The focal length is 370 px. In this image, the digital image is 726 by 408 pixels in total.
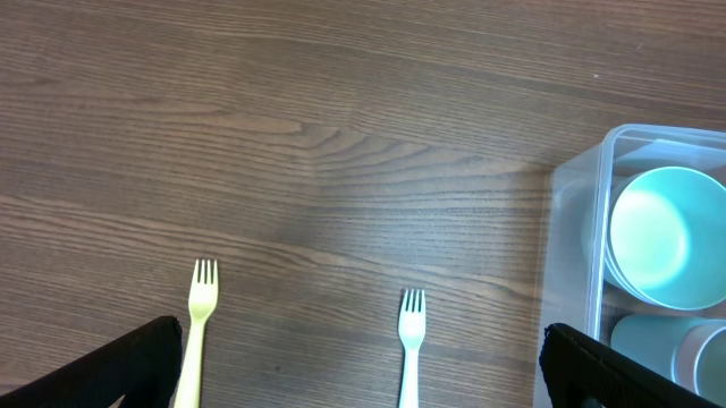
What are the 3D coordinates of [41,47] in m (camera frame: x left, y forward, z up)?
(0.330, 0.373, 0.161)

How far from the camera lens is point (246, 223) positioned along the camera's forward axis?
1.173 ft

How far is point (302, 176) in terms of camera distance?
1.199ft

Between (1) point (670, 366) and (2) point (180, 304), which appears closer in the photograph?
(1) point (670, 366)

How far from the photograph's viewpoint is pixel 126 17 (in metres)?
0.380

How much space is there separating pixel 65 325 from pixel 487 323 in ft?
1.304

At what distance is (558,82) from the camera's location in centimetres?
38.9

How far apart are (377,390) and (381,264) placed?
11.7 cm

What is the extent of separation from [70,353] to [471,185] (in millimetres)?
412

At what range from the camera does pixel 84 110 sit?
14.40 inches

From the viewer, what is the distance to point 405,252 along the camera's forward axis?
0.360m

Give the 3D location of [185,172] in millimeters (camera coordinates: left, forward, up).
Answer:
(176, 362, 32)

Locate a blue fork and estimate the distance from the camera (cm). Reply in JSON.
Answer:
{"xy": [411, 339], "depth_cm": 34.4}

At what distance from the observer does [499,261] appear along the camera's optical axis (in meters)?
0.363

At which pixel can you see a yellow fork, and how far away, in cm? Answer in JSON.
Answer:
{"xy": [197, 329], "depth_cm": 33.8}

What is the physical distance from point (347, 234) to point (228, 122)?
16.4cm

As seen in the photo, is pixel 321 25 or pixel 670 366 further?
pixel 321 25

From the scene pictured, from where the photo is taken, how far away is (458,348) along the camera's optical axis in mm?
351

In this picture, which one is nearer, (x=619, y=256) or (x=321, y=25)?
(x=619, y=256)
